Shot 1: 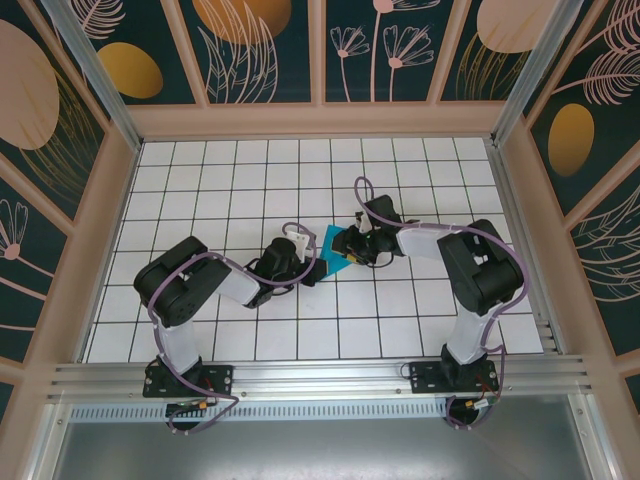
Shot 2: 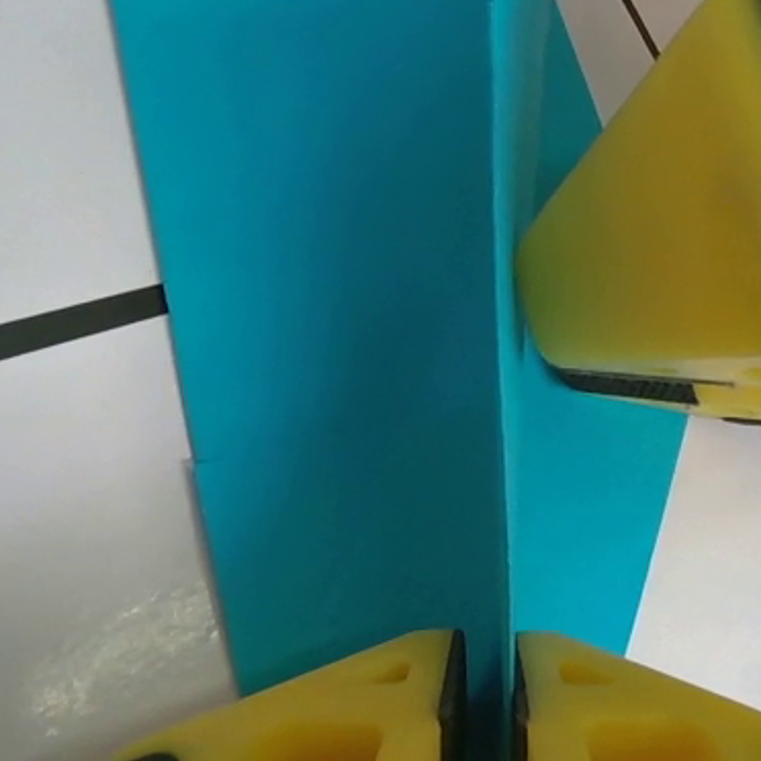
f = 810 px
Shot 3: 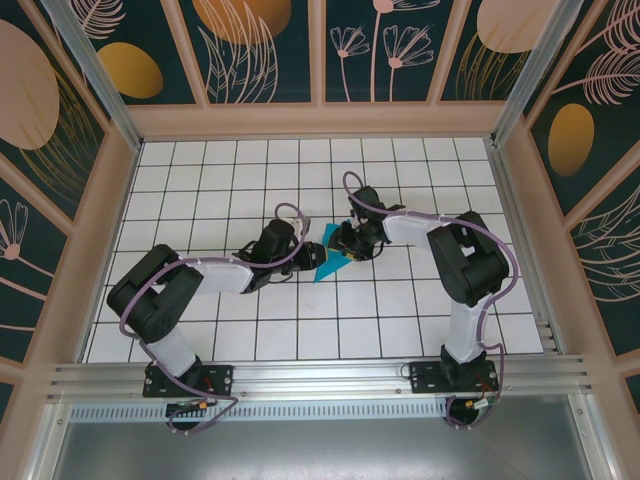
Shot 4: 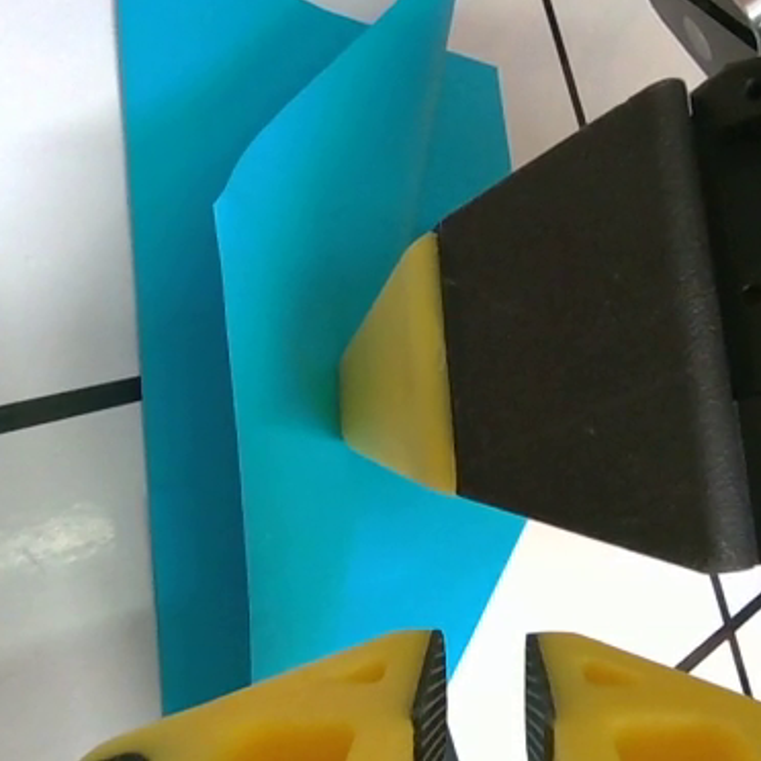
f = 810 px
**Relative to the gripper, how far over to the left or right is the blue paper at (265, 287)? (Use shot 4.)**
left 39 mm

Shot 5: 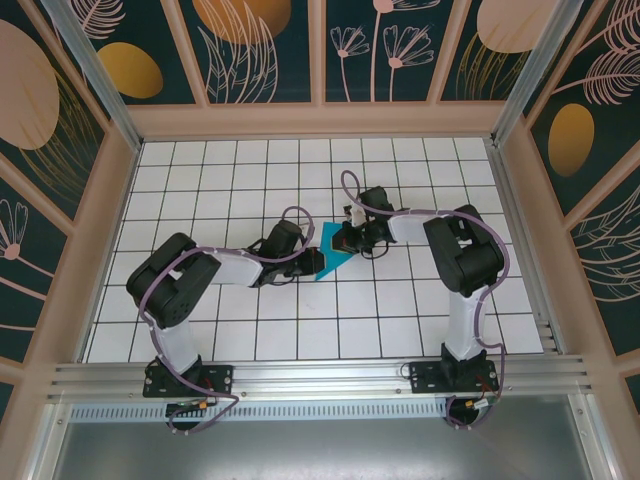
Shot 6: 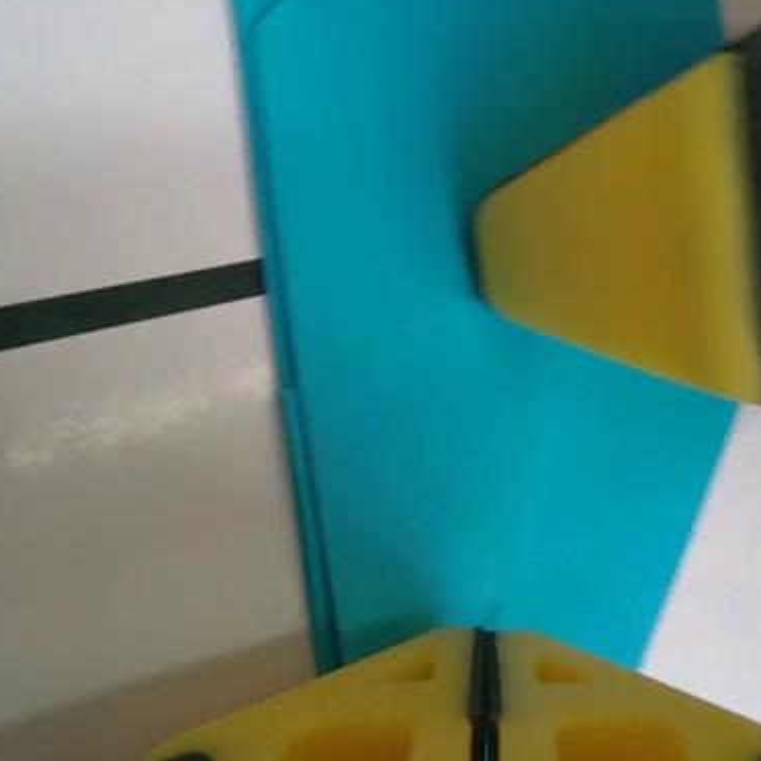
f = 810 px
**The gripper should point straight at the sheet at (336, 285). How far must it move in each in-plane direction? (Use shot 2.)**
left 21 mm, up 33 mm

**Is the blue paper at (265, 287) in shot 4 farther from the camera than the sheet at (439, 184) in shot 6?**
yes

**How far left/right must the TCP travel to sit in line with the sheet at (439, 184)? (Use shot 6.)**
left 6 mm

